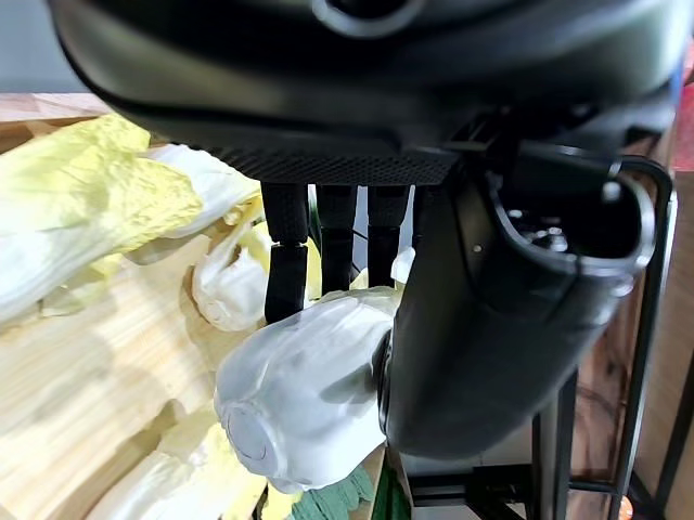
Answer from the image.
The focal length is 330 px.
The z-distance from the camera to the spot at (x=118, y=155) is 8.7 inches.
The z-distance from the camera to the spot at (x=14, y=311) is 7.2 inches.
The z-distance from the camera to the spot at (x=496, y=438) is 2.8 inches.
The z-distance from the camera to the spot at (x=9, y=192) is 6.9 inches.
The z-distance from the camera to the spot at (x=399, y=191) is 5.5 inches.
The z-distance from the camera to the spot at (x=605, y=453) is 18.9 inches.
